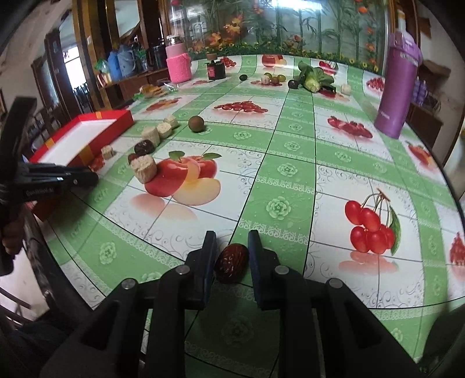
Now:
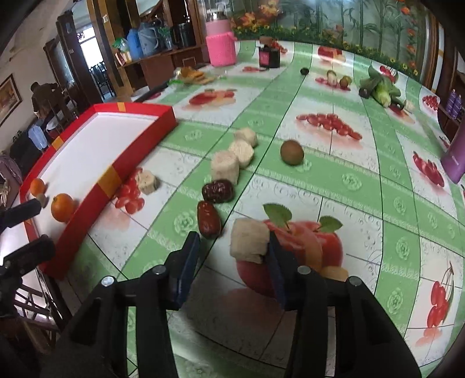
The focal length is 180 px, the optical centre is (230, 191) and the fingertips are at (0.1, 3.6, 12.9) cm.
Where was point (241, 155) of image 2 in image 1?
[161, 129]
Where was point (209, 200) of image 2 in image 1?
[137, 152]
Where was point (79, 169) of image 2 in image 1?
[66, 156]
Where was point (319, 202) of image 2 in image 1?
[207, 147]
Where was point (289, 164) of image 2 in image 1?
[195, 131]
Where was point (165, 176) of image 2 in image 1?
[119, 149]
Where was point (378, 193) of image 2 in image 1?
[267, 139]
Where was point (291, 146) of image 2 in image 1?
[195, 120]
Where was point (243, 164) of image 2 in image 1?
[163, 134]
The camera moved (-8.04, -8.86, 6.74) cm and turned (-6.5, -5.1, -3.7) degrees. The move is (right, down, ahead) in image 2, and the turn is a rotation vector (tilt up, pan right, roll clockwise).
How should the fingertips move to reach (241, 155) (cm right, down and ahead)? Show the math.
Same point in image 1: (161, 129)
Lens distortion: too large to triangulate
Depth ~ 16.4 cm
Right of the camera = (x - centre x) * depth / focal length = (241 - 230) * 16.4 / 180 = 1.0 cm
Down from the camera = (y - centre y) * depth / focal length = (155 - 191) * 16.4 / 180 = -3.3 cm
Offset = (right, down, depth) - fingertips = (1.0, -3.3, 16.4) - (0.1, 3.6, 12.9) = (0.9, -6.9, 3.5) cm
Would closing now pinch that exact spot? no
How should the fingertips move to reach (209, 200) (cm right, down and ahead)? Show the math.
Same point in image 1: (137, 152)
Lens distortion: too large to triangulate
Depth ~ 14.3 cm
Right of the camera = (x - centre x) * depth / focal length = (209 - 230) * 14.3 / 180 = -1.7 cm
Down from the camera = (y - centre y) * depth / focal length = (200 - 191) * 14.3 / 180 = 0.7 cm
Offset = (right, down, depth) - fingertips = (-1.7, 0.7, 14.3) - (0.1, 3.6, 12.9) = (-1.8, -2.9, 1.4) cm
Would closing now pinch that exact spot? no
